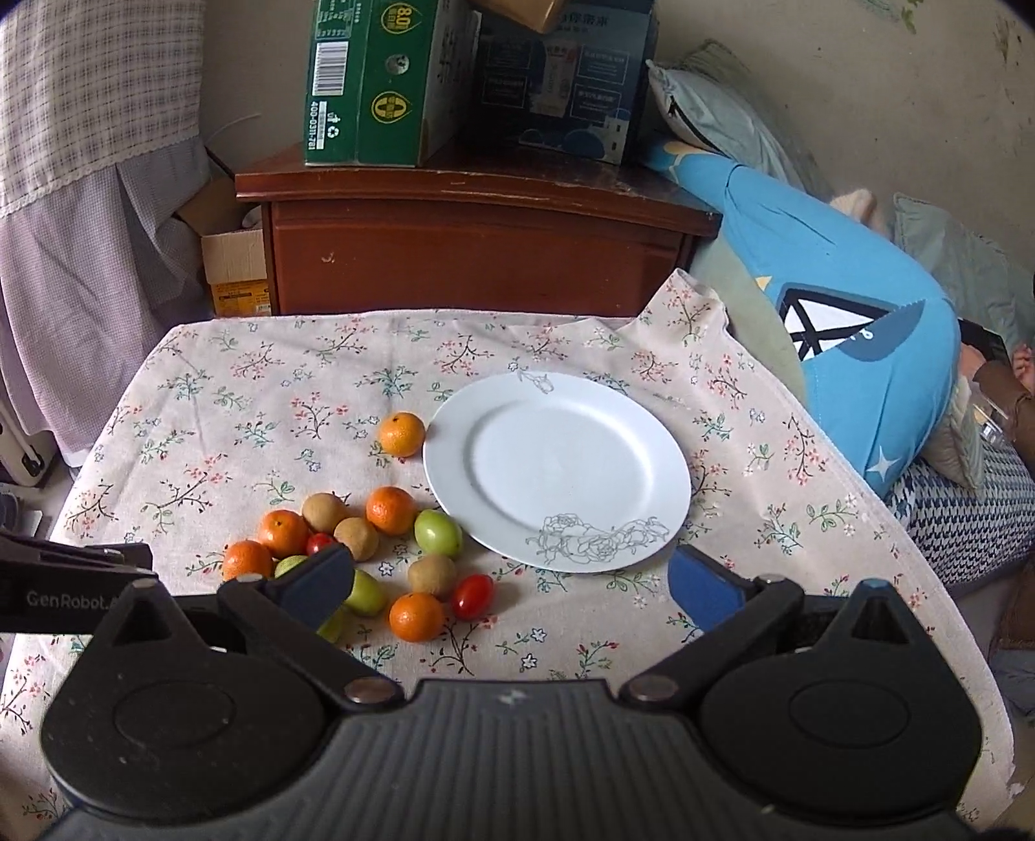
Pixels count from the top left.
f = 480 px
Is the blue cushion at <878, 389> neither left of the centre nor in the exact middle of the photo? yes
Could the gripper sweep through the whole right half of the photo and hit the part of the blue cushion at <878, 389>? yes
